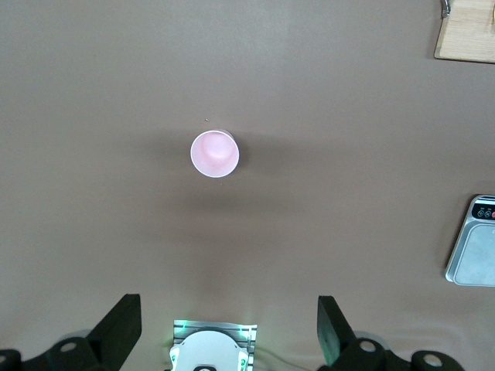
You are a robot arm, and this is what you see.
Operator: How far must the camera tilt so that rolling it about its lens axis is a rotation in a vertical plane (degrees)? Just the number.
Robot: 70
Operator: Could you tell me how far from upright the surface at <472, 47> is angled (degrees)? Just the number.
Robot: 88
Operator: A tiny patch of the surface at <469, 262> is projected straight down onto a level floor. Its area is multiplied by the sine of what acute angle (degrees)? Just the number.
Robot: 89
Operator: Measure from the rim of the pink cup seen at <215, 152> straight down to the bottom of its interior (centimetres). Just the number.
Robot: 7.8
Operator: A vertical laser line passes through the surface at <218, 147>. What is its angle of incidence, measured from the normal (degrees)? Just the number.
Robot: 3
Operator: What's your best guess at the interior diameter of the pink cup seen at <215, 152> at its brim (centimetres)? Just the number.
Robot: 6.9
